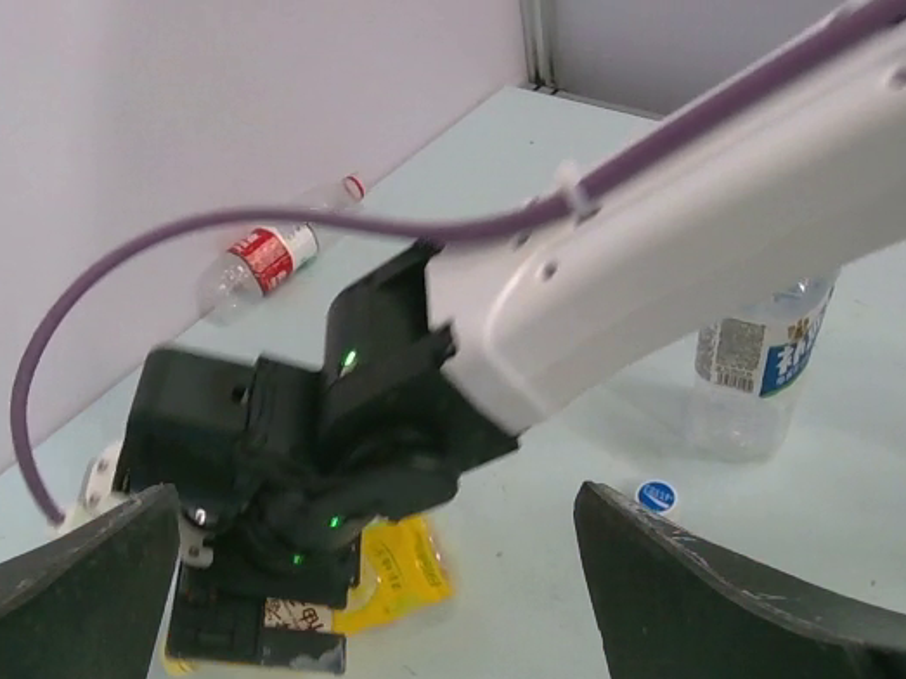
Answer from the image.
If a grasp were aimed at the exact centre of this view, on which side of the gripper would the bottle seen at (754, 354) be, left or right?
Right.
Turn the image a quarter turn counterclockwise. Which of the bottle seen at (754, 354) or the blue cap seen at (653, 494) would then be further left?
The bottle.
